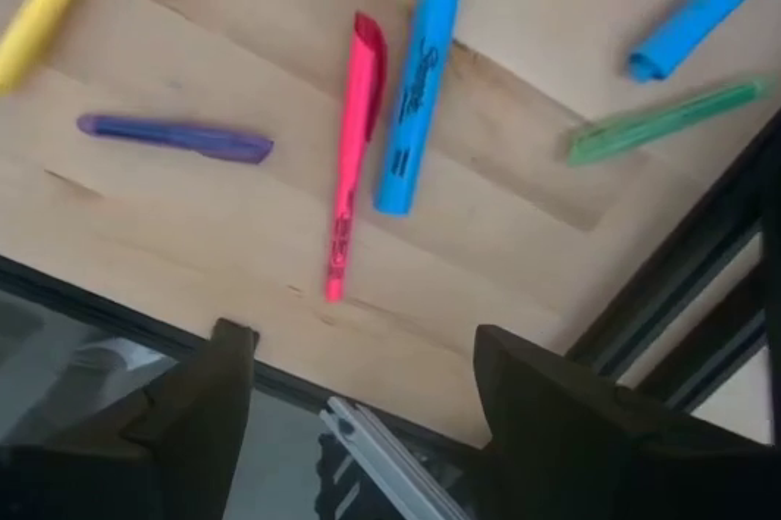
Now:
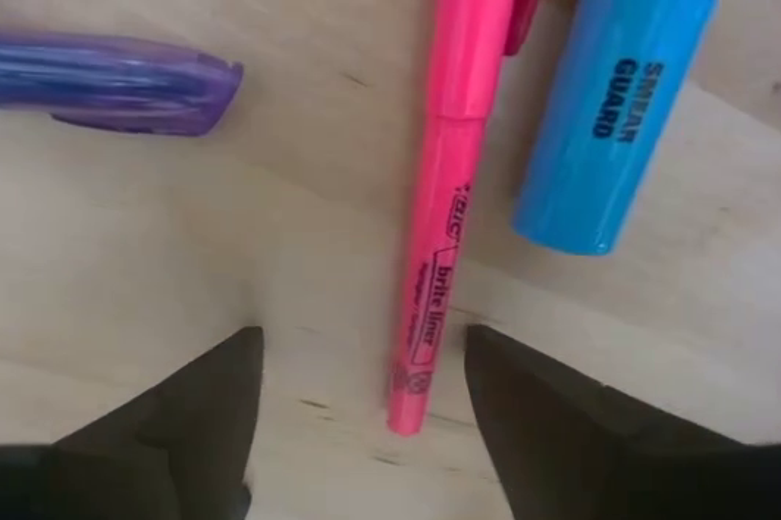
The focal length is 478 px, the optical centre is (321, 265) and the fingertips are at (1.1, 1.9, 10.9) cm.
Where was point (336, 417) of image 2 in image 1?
[303, 296]
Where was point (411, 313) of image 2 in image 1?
[333, 240]
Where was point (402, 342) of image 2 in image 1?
[330, 255]
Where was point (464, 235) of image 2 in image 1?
[354, 208]
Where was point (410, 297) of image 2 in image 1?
[333, 233]
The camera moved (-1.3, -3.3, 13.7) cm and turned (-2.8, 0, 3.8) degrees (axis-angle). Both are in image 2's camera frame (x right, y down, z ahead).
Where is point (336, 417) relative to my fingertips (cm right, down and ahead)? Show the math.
Match in image 1: (303, 296)
Lens distortion: small
Without the rotation = (303, 296) rotated by (2.8, 0, -3.8) degrees = (304, 274)
Shift in y = 274 - 417 = -143 px
Pixels from centre = 274 - 265 = 9 px
Depth = (focal length · move down - pixels from centre · move ahead) / shift = (478 · (-3.3) - 9 · 13.7) / (-143) = (-1577.4 - 123.3) / (-143) = -1700.7 / (-143) = 11.9 cm
Right of the camera = (x - centre x) · depth / focal length = (336 - 321) · 11.9 / 478 = 0.4 cm
Down from the camera = (y - centre y) · depth / focal length = (417 - 265) · 11.9 / 478 = 3.8 cm
Offset = (right, down, depth) - fingertips = (0.4, 3.8, 11.9) - (1.1, 1.9, 10.9) = (-0.7, 1.9, 1.0) cm
If I closed now, would that point be between the fingertips? no
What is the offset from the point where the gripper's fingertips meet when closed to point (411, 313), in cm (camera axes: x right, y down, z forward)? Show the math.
Match in image 1: (333, 240)
Lens distortion: small
Without the rotation = (333, 240) rotated by (2.8, 0, -3.8) degrees = (331, 216)
Shift in y = 216 - 313 = -97 px
Pixels from centre = 216 - 265 = -49 px
Depth = (focal length · move down - pixels from centre · move ahead) / shift = (478 · (-3.3) - (-49) · 13.7) / (-97) = (-1577.4 - (-671.3)) / (-97) = -906.1 / (-97) = 9.3 cm
Right of the camera = (x - centre x) · depth / focal length = (411 - 321) · 9.3 / 478 = 1.8 cm
Down from the camera = (y - centre y) · depth / focal length = (313 - 265) · 9.3 / 478 = 0.9 cm
Offset = (right, down, depth) - fingertips = (1.8, 0.9, 9.3) - (1.1, 1.9, 10.9) = (0.7, -1.0, -1.6) cm
If I closed now, would that point be between the fingertips? maybe
